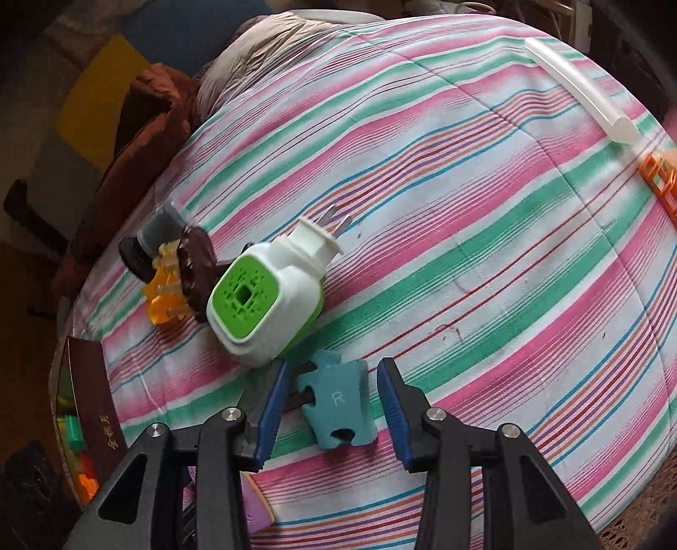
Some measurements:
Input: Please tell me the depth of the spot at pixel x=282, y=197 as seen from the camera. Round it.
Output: Depth: 0.18m.
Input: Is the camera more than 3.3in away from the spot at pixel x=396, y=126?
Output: Yes
